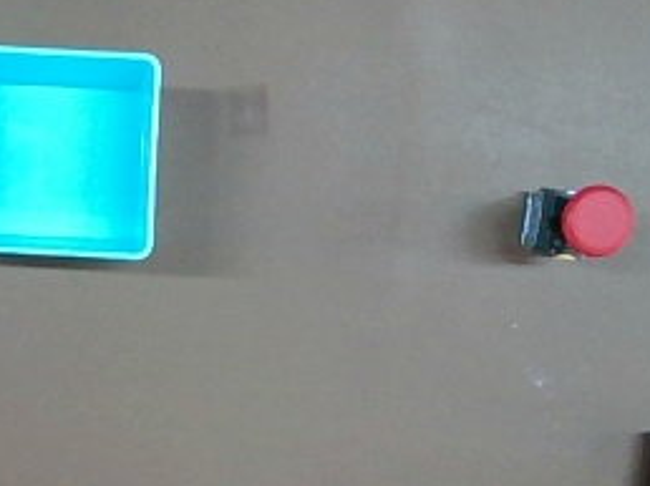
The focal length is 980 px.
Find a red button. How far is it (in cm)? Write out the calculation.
Pixel: (595, 220)
Edges: (563, 220), (633, 220)
Apparent span = 633 - 563 = 70 px
True span: about 3.8 cm
Distance = focal length * true span / apparent span = 980 * 3.8 / 70 = 53.2 cm
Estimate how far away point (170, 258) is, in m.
0.59
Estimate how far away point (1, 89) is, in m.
0.58
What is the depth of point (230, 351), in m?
0.60
